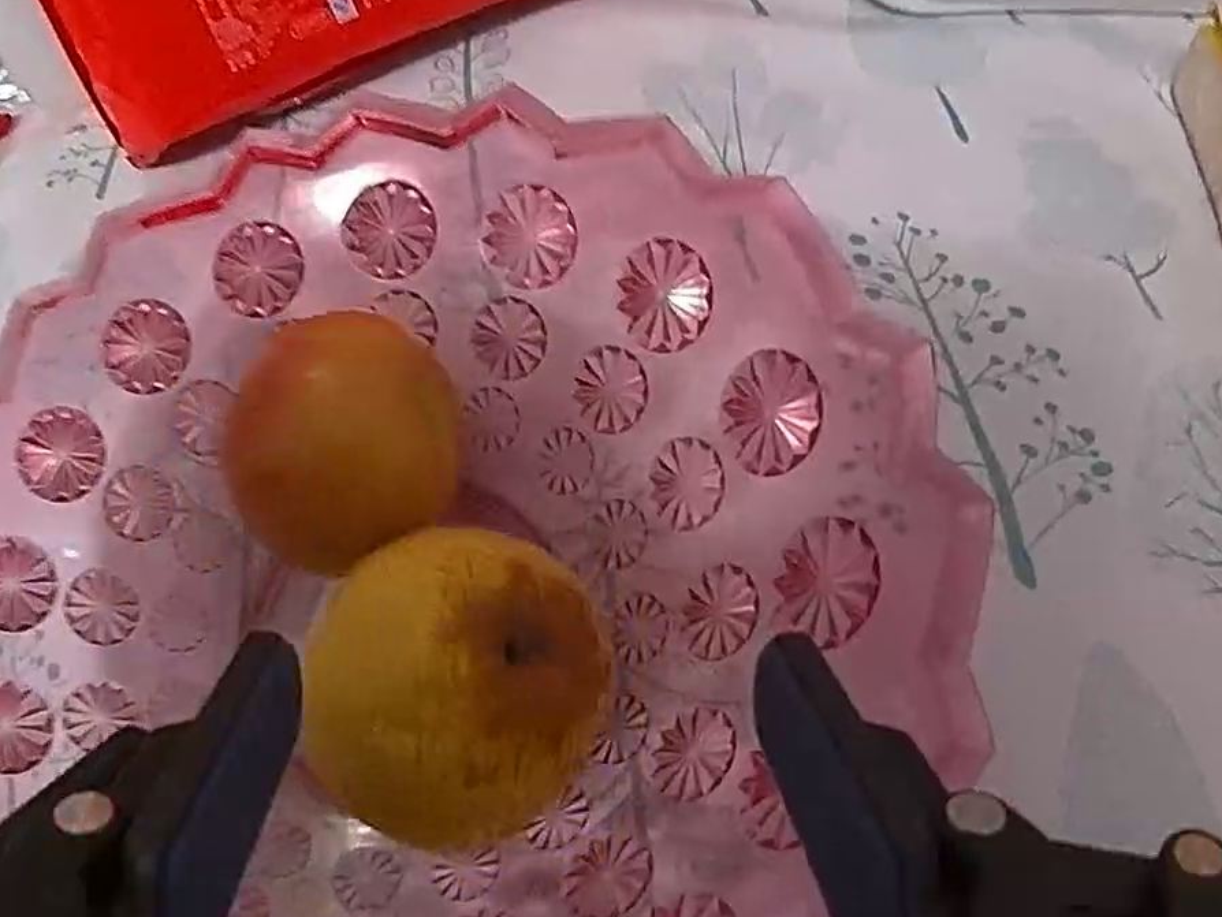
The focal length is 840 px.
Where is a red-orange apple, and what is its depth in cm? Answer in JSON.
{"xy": [342, 438], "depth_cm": 18.5}
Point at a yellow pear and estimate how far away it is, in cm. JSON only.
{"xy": [457, 686], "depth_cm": 14.1}
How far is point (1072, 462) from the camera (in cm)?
20.8
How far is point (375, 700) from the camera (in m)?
0.14
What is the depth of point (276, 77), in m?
0.31
